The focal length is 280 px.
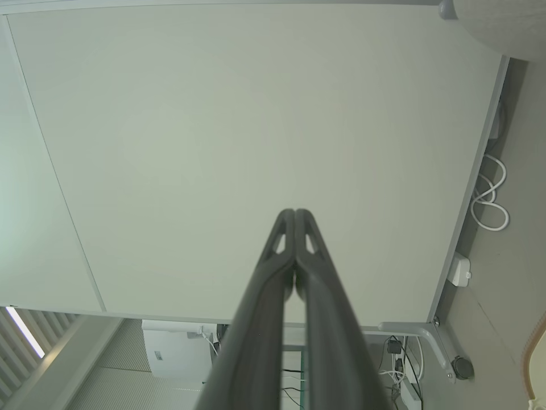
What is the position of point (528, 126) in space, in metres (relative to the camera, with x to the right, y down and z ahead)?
(0.591, -0.183, 0.577)

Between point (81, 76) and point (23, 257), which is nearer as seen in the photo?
point (81, 76)

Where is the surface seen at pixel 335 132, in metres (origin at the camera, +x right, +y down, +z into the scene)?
(0.155, -0.181, 0.683)

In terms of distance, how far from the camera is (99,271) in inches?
38.65

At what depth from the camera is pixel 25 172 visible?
83.7cm

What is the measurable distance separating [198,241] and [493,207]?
85.7 centimetres

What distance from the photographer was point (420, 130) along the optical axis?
2.152 ft

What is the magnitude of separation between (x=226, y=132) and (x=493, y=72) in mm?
649

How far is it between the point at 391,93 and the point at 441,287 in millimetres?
647

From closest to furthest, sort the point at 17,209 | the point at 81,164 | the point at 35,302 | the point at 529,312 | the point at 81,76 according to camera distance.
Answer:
the point at 529,312 < the point at 81,76 < the point at 81,164 < the point at 17,209 < the point at 35,302

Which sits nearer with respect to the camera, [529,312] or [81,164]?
[529,312]

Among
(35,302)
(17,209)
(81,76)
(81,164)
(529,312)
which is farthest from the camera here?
(35,302)

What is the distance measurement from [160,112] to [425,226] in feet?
2.571

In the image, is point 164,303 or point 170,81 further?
point 164,303

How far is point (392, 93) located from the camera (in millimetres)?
627

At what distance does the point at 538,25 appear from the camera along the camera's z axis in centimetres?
19.8

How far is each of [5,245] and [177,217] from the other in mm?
644

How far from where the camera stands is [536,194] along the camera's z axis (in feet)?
1.824

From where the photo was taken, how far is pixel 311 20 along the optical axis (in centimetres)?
58.3

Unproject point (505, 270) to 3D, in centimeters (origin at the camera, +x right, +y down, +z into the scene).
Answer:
(59.5, 16.8, 65.2)

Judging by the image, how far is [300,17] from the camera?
58.3cm

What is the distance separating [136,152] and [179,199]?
16.5 centimetres

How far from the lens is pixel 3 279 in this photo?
1.062 metres
